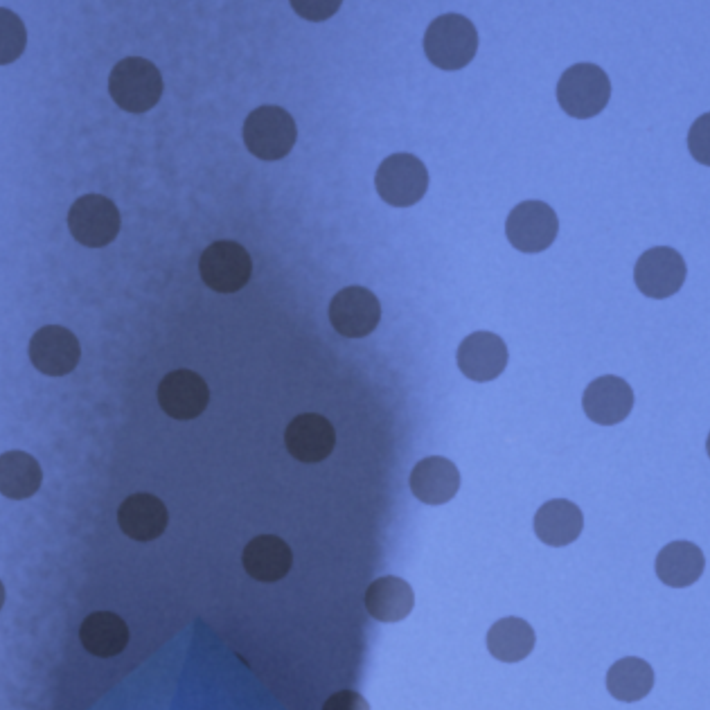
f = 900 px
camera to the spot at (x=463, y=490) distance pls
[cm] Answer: The spot at (x=463, y=490) sits about 21.8cm away.
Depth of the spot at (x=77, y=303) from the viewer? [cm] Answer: The depth is 20.9cm.
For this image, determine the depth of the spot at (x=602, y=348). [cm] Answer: Somewhere near 21.6cm.
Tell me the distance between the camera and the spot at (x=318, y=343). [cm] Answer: Estimated at 21.2cm.
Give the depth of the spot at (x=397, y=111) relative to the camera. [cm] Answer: Roughly 20.7cm.
